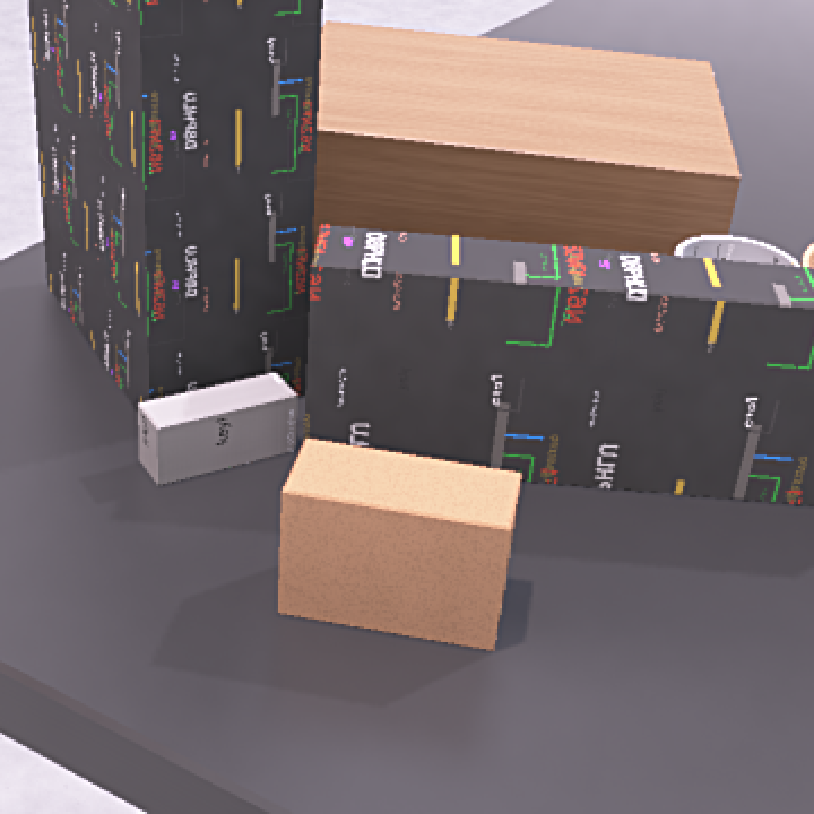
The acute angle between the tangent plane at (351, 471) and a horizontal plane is 0 deg.
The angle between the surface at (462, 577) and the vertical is 0 deg.
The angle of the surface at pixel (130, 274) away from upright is 0 deg.
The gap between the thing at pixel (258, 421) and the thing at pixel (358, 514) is 0.056 m.
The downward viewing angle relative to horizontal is 31 deg.
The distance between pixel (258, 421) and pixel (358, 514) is 0.098 m.
